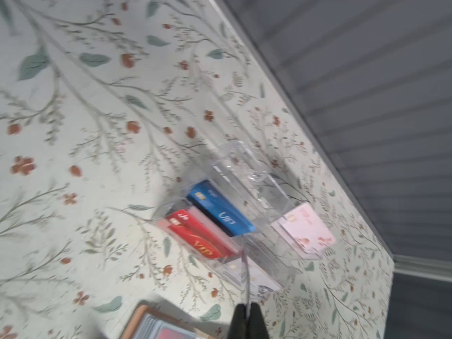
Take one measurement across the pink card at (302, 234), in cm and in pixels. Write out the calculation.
True size ≈ 5.3 cm
Edges: (290, 244), (321, 221)
Size in the image = sqrt((321 - 290)^2 + (244 - 221)^2) = 39 px
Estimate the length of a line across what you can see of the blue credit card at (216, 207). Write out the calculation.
True size ≈ 8.6 cm
Edges: (194, 186), (243, 233)
Size in the image = sqrt((243 - 194)^2 + (233 - 186)^2) = 68 px
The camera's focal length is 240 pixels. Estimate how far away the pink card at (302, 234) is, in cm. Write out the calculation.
Depth = focal length * true size / size in the image = 240 * 5.3 / 39 = 32.6 cm
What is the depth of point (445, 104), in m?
0.377
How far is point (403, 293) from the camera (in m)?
0.732
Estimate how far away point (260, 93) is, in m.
0.422
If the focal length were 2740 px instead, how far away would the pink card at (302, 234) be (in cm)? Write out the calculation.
Depth = focal length * true size / size in the image = 2740 * 5.3 / 39 = 372.4 cm
